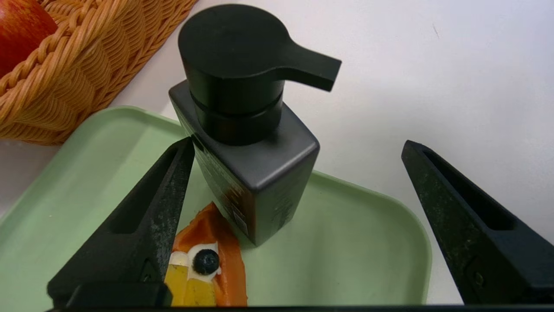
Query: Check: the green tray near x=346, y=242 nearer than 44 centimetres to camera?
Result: yes
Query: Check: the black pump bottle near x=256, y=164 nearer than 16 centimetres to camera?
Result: yes
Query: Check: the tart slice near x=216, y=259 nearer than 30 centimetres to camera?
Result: yes
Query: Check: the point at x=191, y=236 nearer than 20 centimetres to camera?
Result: yes
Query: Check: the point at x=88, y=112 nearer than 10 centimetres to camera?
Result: no
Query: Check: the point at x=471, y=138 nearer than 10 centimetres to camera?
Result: no
